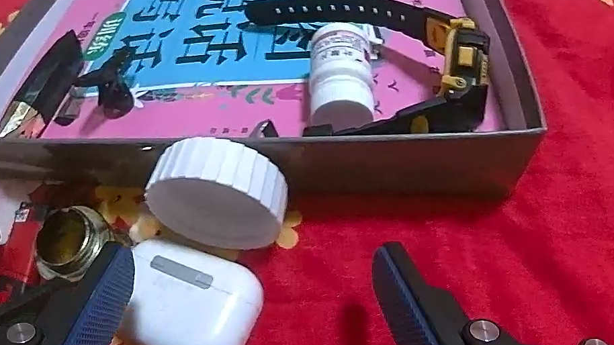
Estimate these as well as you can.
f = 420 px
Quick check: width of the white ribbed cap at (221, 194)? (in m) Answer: Maybe 0.046 metres.
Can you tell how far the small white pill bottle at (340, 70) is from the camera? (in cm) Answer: It's roughly 15.8 centimetres from the lens.
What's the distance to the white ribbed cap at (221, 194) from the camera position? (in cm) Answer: It's about 13.2 centimetres away.
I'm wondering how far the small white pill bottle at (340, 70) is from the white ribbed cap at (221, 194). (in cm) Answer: Somewhere around 6.8 centimetres.
